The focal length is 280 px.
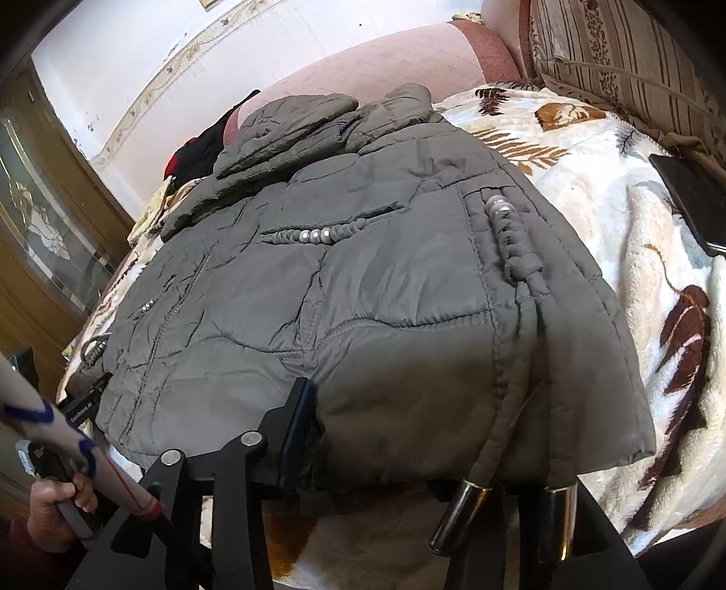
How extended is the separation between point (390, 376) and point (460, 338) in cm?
2.3

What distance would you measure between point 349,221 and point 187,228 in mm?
377

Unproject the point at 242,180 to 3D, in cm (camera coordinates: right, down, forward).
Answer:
(-15.8, -18.1, 32.6)

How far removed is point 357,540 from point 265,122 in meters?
0.458

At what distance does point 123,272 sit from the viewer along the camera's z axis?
2.201 feet

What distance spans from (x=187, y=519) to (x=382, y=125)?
36.8 centimetres

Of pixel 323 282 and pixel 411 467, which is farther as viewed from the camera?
pixel 323 282

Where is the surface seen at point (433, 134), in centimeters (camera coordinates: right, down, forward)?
(6.7, -16.1, 20.7)

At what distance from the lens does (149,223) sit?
0.767 metres

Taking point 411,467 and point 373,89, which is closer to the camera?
point 411,467

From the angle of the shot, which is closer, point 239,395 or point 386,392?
point 386,392

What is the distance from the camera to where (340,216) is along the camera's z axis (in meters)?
0.183

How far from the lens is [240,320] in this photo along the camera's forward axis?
0.146 meters

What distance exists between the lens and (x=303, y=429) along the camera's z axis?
84mm

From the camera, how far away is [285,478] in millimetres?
63

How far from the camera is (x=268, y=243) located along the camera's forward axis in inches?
8.05

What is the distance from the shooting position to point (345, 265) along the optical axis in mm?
137
